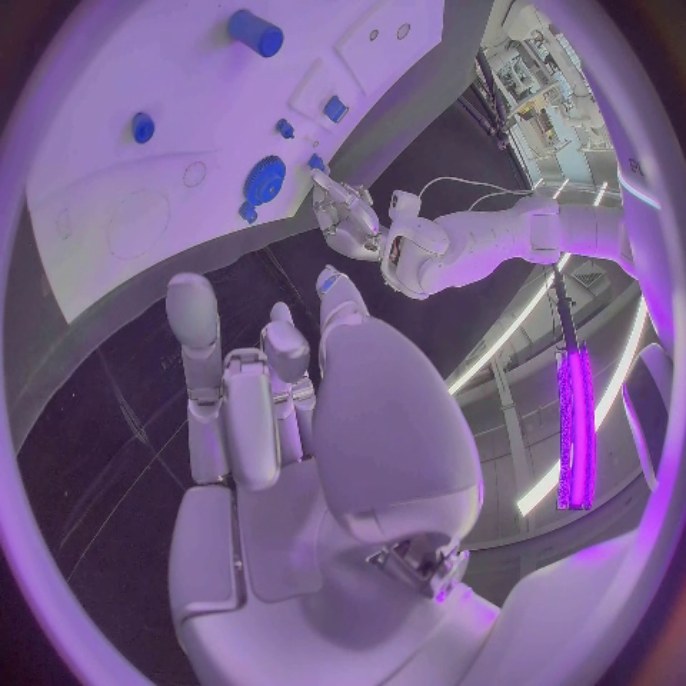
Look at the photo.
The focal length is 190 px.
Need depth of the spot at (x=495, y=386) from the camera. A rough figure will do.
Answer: Looks like 2.02 meters.
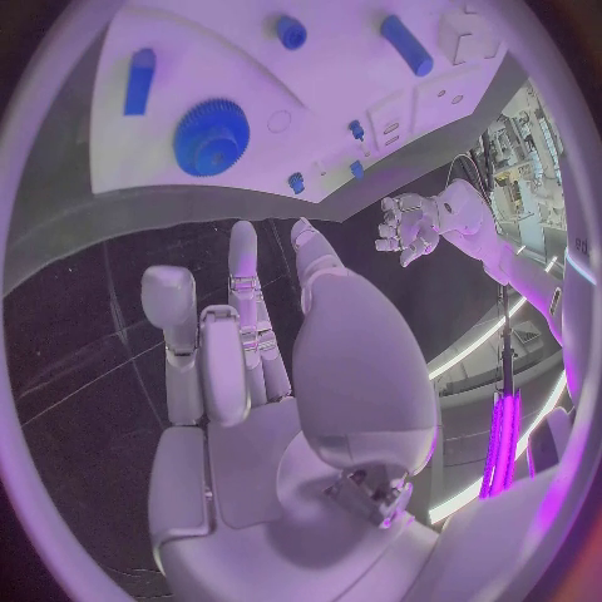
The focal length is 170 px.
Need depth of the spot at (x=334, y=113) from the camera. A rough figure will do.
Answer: Looks like 0.13 meters.
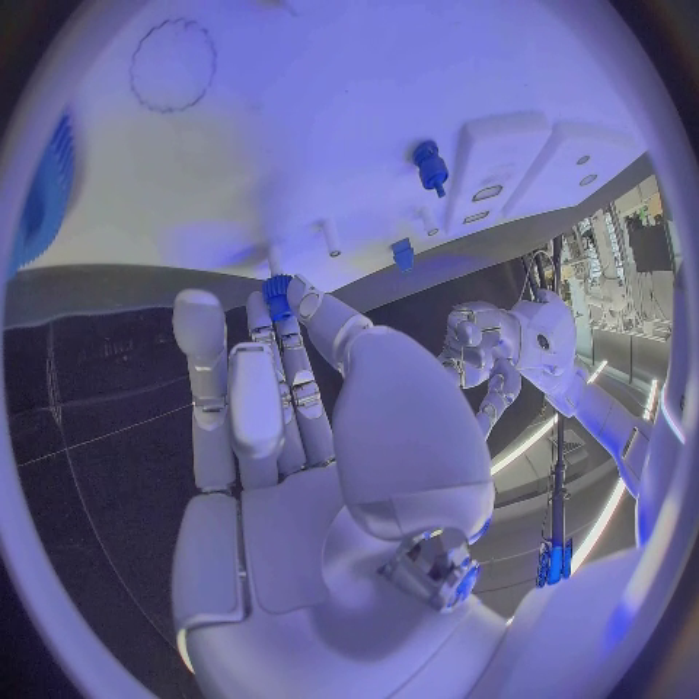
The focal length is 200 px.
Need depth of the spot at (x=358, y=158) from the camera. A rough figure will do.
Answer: Looks like 0.07 meters.
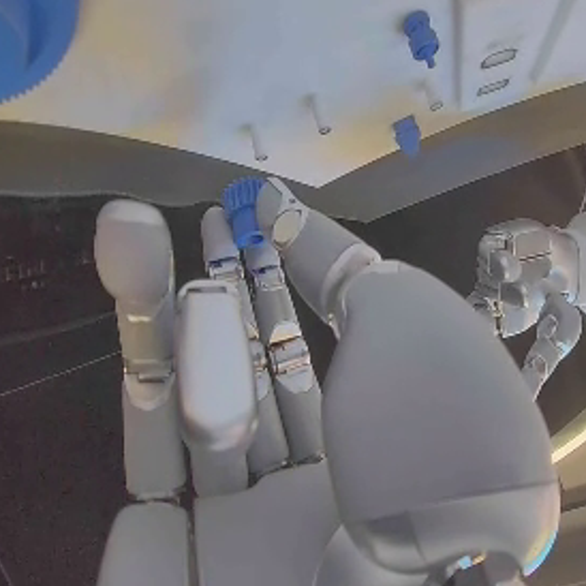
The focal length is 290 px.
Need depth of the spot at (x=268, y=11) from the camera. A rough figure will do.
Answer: Looks like 0.09 meters.
